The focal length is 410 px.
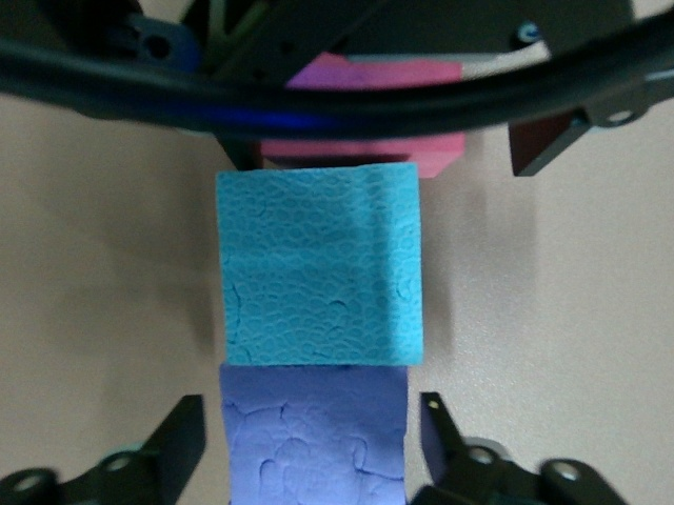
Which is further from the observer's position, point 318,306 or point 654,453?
point 654,453

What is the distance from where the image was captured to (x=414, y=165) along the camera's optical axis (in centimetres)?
11.5

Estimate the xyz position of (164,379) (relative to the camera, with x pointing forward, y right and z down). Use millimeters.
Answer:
(188, -81, 58)

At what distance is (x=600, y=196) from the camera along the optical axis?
17.0 centimetres

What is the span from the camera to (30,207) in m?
0.190

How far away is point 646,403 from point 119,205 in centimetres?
24.8

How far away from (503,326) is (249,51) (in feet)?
0.487

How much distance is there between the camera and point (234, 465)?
0.126m

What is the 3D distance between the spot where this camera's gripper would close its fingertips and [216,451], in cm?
6.1

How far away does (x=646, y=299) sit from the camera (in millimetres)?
170

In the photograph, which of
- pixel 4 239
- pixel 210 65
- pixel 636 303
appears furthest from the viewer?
pixel 4 239

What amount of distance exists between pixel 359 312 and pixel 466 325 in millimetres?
78

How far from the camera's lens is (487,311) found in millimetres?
176

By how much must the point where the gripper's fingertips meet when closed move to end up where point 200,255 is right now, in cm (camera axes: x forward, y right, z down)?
(2.0, -5.2, -5.9)

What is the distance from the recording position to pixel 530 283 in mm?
174

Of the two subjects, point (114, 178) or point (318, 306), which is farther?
point (114, 178)

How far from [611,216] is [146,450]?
19.2 centimetres

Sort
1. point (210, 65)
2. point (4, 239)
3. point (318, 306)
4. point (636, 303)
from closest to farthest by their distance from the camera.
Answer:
1. point (210, 65)
2. point (318, 306)
3. point (636, 303)
4. point (4, 239)

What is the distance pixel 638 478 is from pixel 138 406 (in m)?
0.224

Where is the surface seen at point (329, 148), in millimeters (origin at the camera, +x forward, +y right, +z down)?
(119, -3, -31)

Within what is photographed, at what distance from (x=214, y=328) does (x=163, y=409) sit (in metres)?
0.046

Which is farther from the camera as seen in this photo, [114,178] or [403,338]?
[114,178]

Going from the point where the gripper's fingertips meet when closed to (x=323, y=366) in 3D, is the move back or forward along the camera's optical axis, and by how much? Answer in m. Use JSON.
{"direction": "back", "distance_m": 0.041}

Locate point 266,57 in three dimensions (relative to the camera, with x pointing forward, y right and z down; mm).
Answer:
(81, -15, -40)

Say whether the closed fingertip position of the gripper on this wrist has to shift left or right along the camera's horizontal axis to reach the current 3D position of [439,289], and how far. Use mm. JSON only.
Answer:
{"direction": "right", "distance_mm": 54}

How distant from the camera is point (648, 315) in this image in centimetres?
17.1

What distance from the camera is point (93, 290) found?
18.9 centimetres
